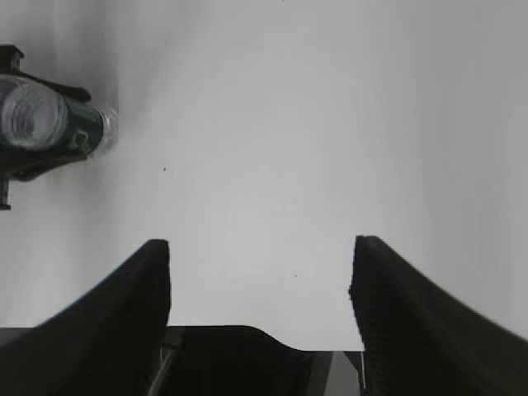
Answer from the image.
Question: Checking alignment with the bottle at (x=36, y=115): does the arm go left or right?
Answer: left

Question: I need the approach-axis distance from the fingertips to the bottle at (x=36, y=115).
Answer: around 22.2 centimetres

